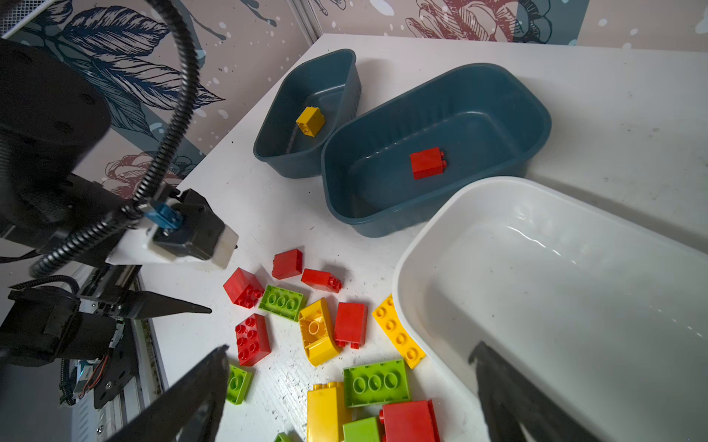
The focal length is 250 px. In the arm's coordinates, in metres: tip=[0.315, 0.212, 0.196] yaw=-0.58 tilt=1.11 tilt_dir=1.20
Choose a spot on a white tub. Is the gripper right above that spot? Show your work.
White tub: at (402, 263)
Where the gripper would land: (424, 381)
Error right in the picture ≈ 0.004 m
Error up in the picture ≈ 0.083 m
Picture right, in the arm's axes = (cos(yaw), sin(yaw)) = (cos(-0.58), sin(-0.58)) = (0.836, -0.548)
Picture up, in the arm's axes = (-sin(yaw), cos(yaw)) = (0.548, 0.836)
Move = error right · picture right + error up · picture up = 0.004 · (0.836, -0.548) + 0.083 · (0.548, 0.836) = (0.049, 0.067) m
New position = tip + move = (0.315, 0.212) + (0.049, 0.067) = (0.364, 0.279) m
Length of the move = √(0.049² + 0.067²) = 0.083 m
Lined up (within 0.02 m)? 0.083 ≥ 0.02, so no
